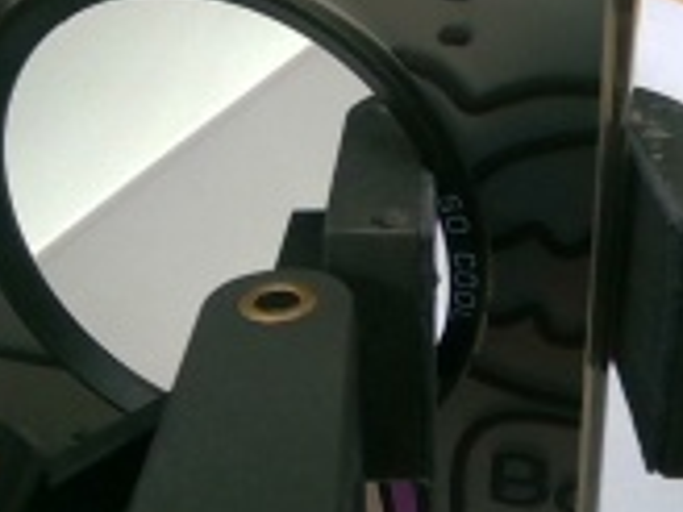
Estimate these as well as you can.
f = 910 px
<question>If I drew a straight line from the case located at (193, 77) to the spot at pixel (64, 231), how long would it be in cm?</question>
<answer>13.0</answer>
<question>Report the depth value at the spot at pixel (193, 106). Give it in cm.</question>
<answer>37.6</answer>
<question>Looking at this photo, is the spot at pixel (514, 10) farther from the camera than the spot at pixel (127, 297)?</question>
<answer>no</answer>
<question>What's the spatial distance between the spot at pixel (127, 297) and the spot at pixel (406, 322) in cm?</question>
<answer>21.7</answer>
